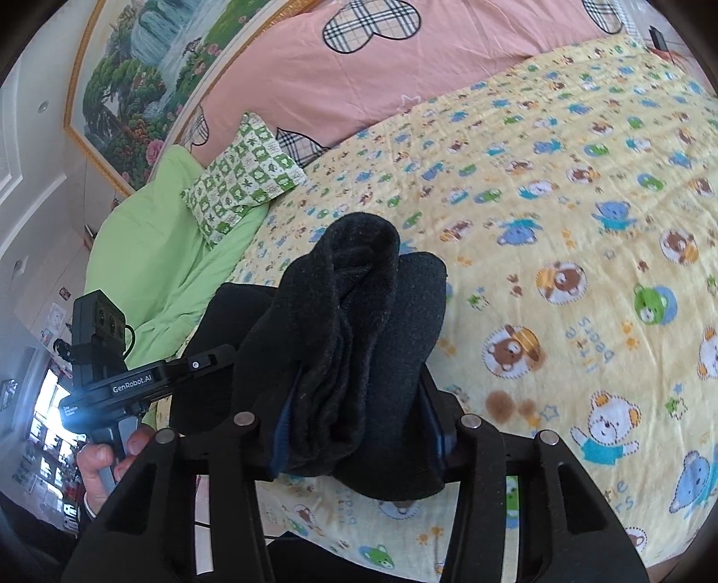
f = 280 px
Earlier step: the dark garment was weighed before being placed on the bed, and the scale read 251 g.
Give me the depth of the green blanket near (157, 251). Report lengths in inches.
Approx. 26.7 in.
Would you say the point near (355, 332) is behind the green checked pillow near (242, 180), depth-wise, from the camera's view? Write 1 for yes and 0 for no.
0
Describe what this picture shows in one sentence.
A gripper holds a bundled dark cloth over a bed with a yellow cartoon-animal sheet, while a hand holds another black device at the left.
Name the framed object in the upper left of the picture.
It is a framed picture of a landscape with a waterfall.
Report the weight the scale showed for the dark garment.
The scale showed 251 g.
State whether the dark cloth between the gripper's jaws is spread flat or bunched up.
Bunched up
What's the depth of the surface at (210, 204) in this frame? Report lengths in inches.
Approx. 26.5 in.
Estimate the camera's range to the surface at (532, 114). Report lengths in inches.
Approx. 10.2 in.
